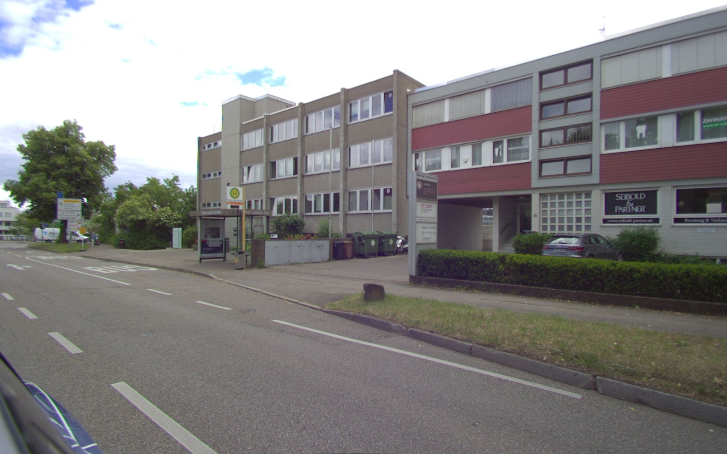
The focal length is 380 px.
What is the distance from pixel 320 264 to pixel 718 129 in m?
17.5

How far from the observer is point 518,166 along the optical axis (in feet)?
67.5

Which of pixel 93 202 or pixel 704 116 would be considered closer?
pixel 704 116

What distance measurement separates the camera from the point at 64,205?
128 ft

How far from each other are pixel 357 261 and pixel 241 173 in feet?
81.7

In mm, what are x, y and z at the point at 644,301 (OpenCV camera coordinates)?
(5531, 1418, 7297)

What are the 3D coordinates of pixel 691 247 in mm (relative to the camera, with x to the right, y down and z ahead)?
(14173, 894, 16055)

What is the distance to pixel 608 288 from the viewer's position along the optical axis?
7738 mm

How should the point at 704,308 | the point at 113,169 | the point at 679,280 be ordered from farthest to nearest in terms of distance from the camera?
the point at 113,169
the point at 679,280
the point at 704,308

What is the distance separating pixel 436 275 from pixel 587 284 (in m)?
3.60

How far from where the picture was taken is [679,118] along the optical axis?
16592mm

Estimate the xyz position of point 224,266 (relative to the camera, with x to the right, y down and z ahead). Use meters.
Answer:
(-5.39, 1.62, 15.25)

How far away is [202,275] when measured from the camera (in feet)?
44.2

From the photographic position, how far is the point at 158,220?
129ft

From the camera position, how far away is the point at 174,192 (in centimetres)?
4350

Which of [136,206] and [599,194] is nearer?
[599,194]

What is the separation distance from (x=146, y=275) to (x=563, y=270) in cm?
1325

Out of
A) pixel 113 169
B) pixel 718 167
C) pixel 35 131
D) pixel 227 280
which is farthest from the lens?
pixel 113 169

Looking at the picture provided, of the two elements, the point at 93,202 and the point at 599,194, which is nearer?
the point at 599,194

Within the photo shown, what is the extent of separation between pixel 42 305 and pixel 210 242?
11.7 m

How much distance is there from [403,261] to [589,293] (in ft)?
29.8

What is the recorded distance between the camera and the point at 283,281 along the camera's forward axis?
11.7 meters

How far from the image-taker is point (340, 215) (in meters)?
27.9
